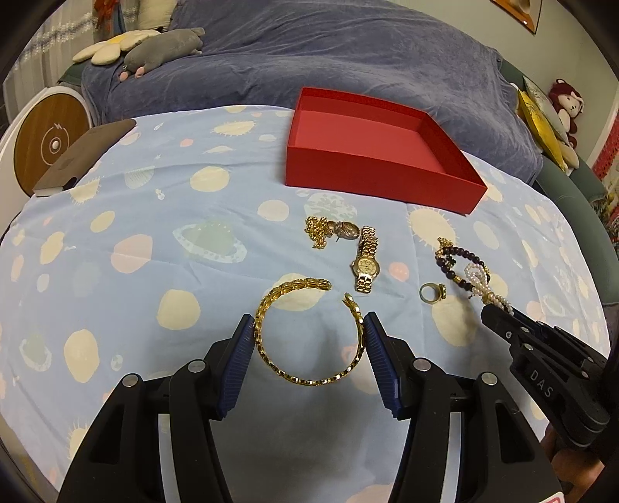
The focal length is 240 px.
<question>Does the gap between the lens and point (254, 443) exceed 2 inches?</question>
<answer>yep</answer>
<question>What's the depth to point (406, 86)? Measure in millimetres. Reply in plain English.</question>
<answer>From where the picture was taken, point (406, 86) is about 678 millimetres away.</answer>
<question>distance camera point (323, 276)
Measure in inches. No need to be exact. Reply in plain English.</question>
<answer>From where the picture was taken, point (323, 276) is about 7 inches away.</answer>
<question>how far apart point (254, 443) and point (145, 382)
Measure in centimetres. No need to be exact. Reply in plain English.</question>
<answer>Point (145, 382) lies at a distance from point (254, 443) of about 9 centimetres.</answer>
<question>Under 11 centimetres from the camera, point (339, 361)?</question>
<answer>nope</answer>
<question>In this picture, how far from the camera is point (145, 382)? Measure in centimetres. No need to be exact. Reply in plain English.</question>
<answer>Point (145, 382) has a depth from the camera of 7 centimetres.</answer>
